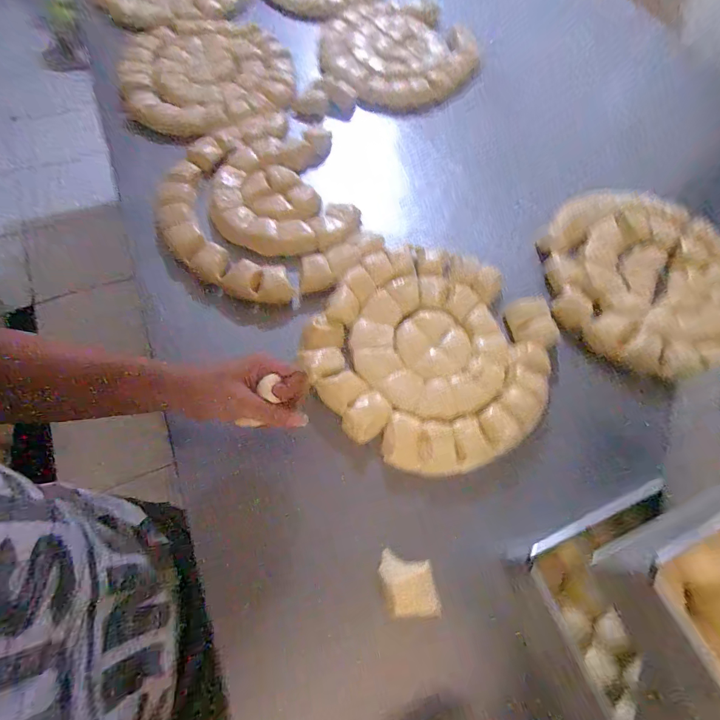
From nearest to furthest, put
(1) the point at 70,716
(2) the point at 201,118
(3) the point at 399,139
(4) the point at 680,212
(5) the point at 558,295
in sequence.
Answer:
(1) the point at 70,716, (5) the point at 558,295, (4) the point at 680,212, (2) the point at 201,118, (3) the point at 399,139

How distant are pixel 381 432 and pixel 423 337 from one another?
0.403 ft

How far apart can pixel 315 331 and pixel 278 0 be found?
2.776 ft

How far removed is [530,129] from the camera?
0.790 m

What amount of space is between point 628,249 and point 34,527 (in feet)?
2.232

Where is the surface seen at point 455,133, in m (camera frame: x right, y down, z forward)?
(0.178, -0.422, 0.719)

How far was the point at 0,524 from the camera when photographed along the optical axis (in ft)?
0.599

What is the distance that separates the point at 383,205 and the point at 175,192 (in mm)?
461

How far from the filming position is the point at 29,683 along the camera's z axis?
17.1 cm

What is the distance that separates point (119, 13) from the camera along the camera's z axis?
71.4 cm

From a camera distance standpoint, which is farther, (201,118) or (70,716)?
(201,118)

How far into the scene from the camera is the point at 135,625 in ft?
0.878

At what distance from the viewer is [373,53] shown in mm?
672

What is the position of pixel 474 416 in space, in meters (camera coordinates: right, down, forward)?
(0.120, 0.061, 0.394)

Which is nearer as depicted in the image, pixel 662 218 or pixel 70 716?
pixel 70 716

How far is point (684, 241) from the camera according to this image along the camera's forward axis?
527mm

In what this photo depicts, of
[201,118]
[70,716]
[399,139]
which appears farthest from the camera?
[399,139]

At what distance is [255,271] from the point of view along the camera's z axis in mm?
452

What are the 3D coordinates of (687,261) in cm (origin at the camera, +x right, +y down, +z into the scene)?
(43.6, -12.9, 51.6)

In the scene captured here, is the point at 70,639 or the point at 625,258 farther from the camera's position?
the point at 625,258

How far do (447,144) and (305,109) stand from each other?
0.277m

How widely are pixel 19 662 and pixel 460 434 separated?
1.149 feet

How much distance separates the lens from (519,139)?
78.3 cm
